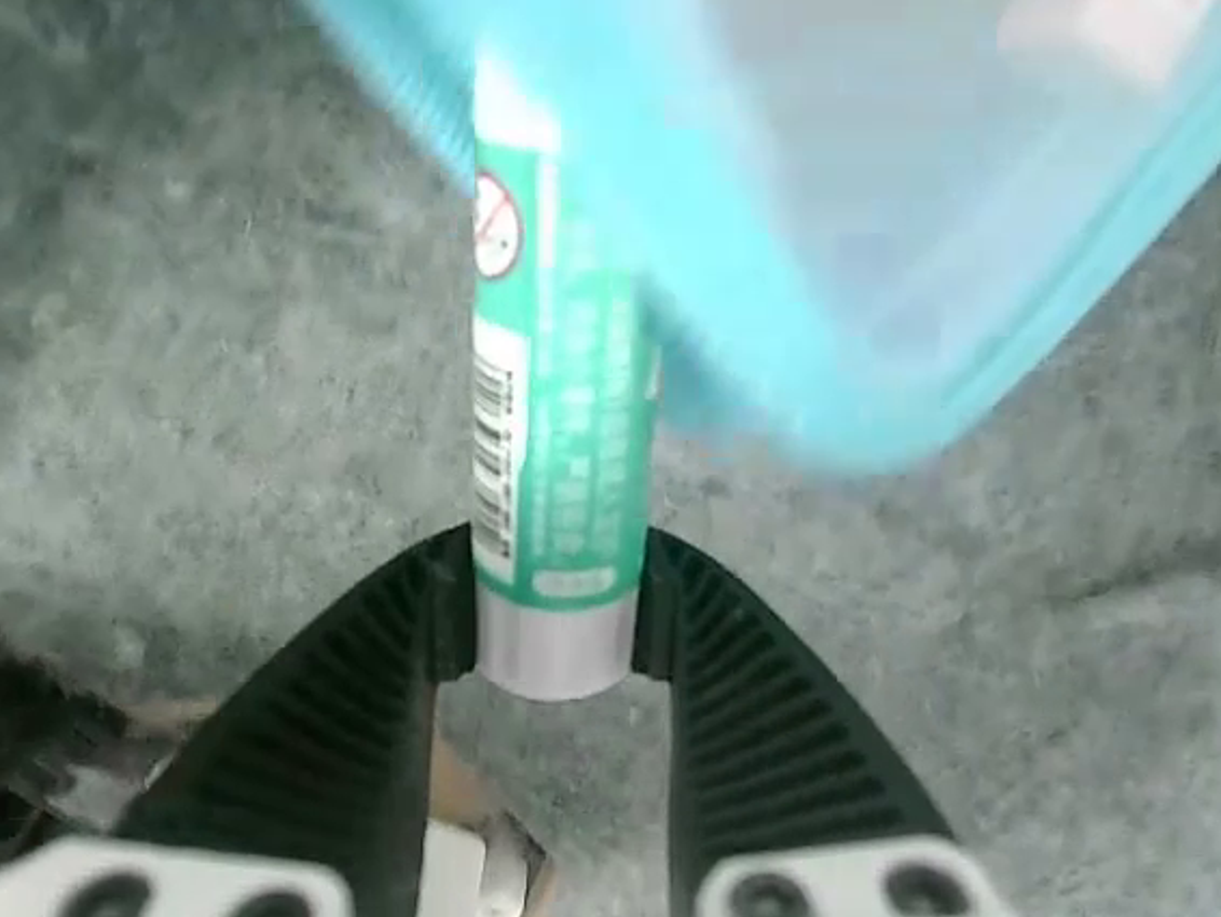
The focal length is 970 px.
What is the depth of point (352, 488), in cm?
21.3
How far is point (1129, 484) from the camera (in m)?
0.210
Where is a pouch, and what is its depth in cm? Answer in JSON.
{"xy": [874, 169], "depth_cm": 17.9}
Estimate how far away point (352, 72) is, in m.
0.175
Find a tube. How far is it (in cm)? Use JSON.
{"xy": [553, 430], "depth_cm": 10.6}
